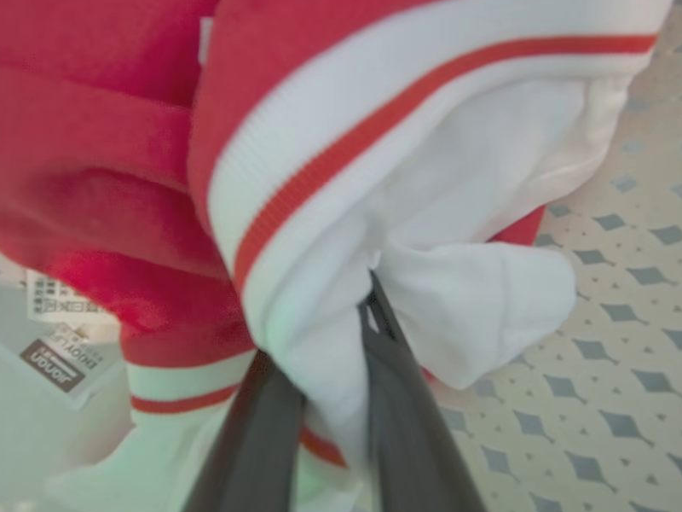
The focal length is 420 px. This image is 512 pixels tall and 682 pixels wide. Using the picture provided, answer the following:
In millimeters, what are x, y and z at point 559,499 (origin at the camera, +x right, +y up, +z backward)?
(55, -61, -105)

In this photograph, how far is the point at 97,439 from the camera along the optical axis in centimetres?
13.1

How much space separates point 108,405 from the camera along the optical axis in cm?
13.0

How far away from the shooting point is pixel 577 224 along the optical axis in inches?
5.40

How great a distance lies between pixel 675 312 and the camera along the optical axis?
0.109 meters

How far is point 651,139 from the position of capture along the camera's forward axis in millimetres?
121

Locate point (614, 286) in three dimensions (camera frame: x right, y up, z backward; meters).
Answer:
(0.079, -0.009, -0.123)

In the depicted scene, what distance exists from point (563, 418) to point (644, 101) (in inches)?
3.63

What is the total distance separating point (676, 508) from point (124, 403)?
148 mm

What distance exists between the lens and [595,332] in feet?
0.393

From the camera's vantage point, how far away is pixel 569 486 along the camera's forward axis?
104 mm

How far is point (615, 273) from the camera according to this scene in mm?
124

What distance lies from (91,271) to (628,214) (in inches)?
5.71

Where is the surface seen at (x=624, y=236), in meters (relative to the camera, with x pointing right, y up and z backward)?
(0.084, 0.006, -0.126)

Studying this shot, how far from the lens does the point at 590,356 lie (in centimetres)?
11.7

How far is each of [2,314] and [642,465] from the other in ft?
0.560

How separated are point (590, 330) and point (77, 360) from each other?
6.01 inches
